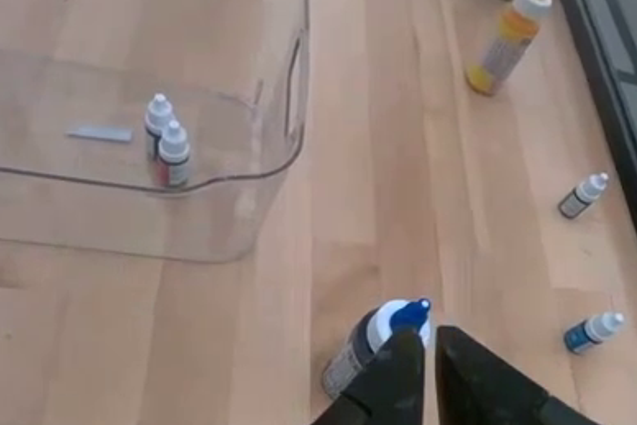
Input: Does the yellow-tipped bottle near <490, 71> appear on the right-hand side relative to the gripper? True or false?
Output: True.
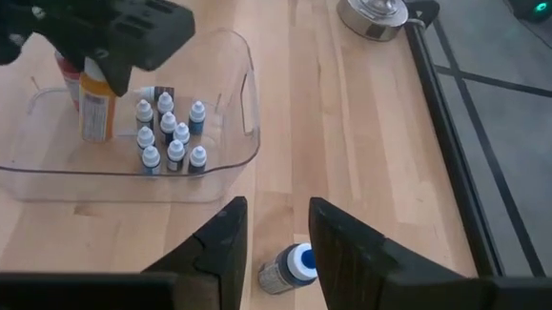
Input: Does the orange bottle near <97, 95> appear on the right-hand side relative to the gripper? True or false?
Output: False.
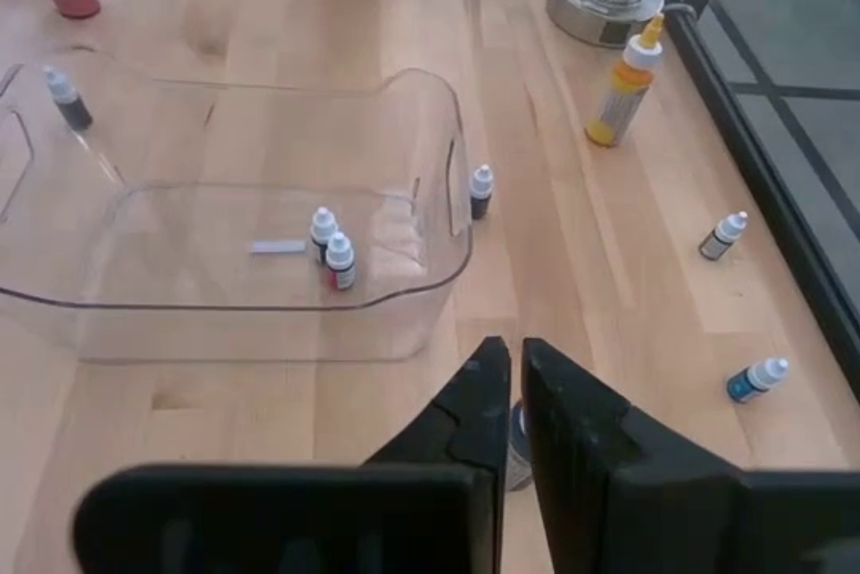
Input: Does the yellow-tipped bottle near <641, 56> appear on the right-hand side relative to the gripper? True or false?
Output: True.
